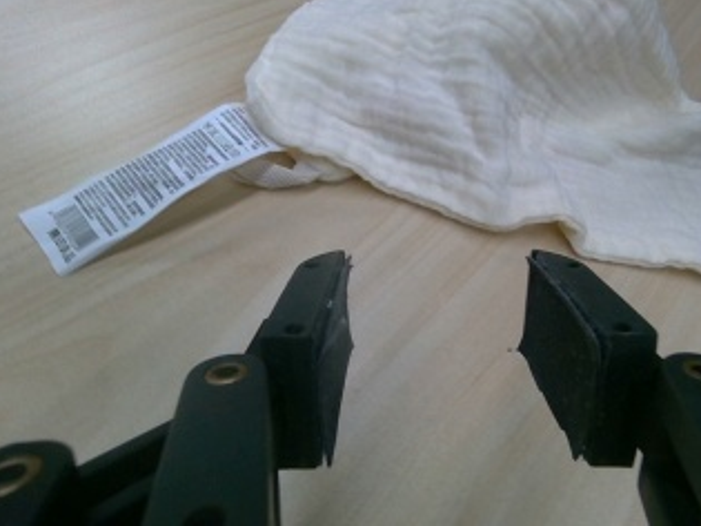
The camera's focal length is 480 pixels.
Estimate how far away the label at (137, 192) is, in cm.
17.0
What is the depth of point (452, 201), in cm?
19.7
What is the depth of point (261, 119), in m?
0.198
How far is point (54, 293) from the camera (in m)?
0.147
